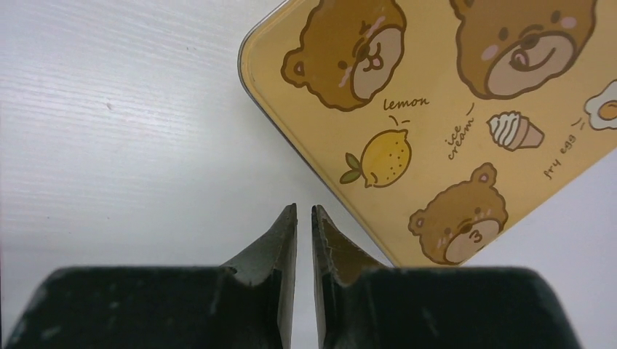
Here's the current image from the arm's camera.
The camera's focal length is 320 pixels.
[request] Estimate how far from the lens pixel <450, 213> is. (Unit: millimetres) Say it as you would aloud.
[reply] One hundred eighty-eight millimetres.
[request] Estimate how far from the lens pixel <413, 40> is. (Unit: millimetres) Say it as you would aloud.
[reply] One hundred fifty-one millimetres.
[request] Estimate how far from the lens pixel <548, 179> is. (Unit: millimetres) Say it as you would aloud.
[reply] One hundred ninety-one millimetres.
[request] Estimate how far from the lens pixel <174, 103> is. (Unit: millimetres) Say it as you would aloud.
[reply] One hundred eighty-seven millimetres.
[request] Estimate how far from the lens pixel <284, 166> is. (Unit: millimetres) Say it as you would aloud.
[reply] Two hundred fifteen millimetres.
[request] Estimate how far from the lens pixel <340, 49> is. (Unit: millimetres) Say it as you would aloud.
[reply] One hundred forty-five millimetres.
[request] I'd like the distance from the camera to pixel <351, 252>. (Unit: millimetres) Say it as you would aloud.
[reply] Eighty-eight millimetres.
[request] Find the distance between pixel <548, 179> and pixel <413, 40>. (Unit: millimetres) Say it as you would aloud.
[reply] One hundred twenty-five millimetres.
